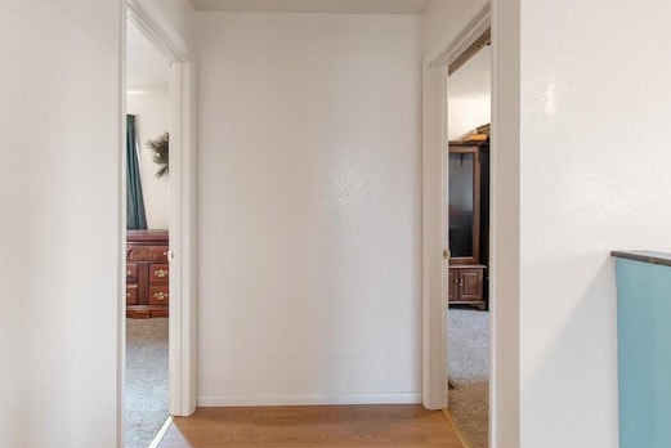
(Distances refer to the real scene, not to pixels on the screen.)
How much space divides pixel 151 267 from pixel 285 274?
2.36m

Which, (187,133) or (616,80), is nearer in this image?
(616,80)

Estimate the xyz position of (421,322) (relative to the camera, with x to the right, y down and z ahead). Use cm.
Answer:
(54, 61, 270)

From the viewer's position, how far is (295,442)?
224cm

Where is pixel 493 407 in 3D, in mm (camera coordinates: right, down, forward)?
(631, 733, 1750)

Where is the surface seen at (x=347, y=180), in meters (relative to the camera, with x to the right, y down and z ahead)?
(0.07, -0.27, 2.64)

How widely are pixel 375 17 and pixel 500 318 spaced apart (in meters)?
1.93

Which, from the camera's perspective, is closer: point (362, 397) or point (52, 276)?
point (52, 276)

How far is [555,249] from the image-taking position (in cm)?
158

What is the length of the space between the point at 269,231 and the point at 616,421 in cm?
187

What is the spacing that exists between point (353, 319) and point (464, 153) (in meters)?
2.92

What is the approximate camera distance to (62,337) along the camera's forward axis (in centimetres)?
122

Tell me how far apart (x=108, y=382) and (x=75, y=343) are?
303 millimetres

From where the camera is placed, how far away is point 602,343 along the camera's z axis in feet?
5.28

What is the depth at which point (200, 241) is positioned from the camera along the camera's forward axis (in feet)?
8.45

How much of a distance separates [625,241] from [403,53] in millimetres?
1655

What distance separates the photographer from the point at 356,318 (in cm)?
267

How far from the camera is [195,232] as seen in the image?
2516 millimetres

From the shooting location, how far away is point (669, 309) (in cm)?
143

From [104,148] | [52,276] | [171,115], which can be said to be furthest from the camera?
[171,115]

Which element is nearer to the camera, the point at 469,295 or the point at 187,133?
the point at 187,133

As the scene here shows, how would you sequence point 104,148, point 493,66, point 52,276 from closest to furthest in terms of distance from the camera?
1. point 52,276
2. point 104,148
3. point 493,66

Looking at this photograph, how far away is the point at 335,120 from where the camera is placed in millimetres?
2617
